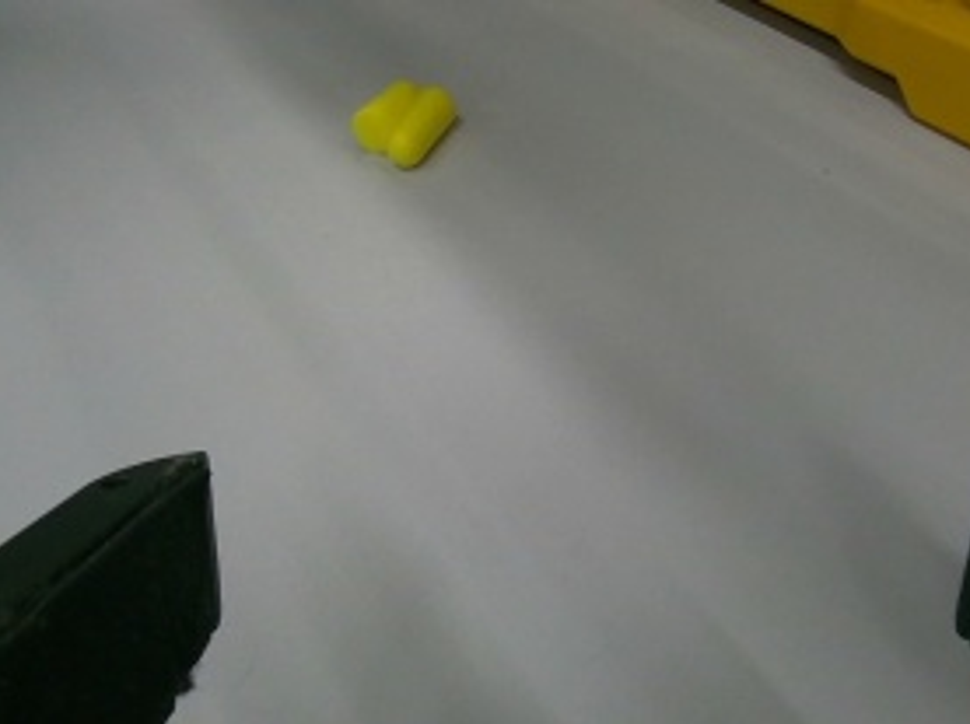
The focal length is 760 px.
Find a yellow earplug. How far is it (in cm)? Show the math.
Location: (400, 124)
Endpoints: (376, 148), (435, 89)
Span in pixels = sqrt((435 - 376)^2 + (148 - 89)^2) = 83 px
Real span ≈ 2.4 cm
Distance from the camera = focal length * real span / span in pixels = 760 * 2.4 / 83 = 22.0 cm
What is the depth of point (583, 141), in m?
0.216
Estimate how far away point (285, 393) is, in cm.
17.2
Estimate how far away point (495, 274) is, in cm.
18.8
